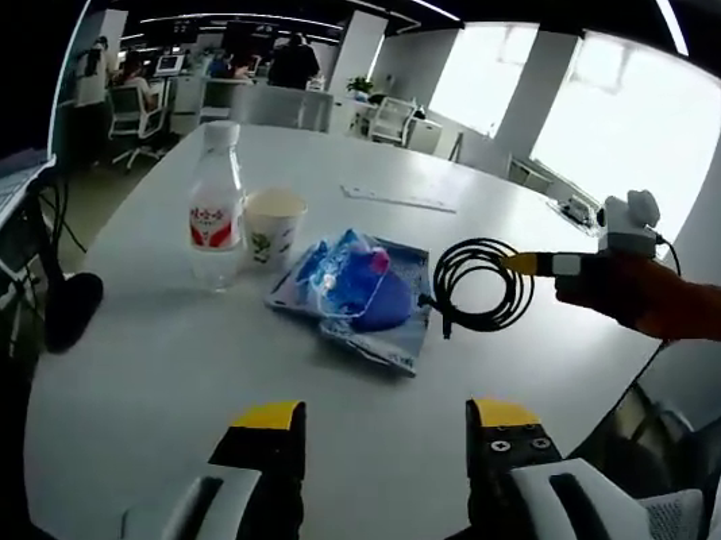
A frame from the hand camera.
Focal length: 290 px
depth of the surface at x=527, y=165
No need to be exact. Spell it out.
=> Eight feet
Which one is more in the foreground, the surface at x=423, y=88 or the surface at x=327, y=254?
=> The surface at x=327, y=254
Need depth of the surface at x=592, y=99 from the camera. No need to be exact. Spell it out.
=> Six feet
What distance is the surface at x=200, y=74 from the camera at? No need to be exact. Spell it out.
=> Eleven feet
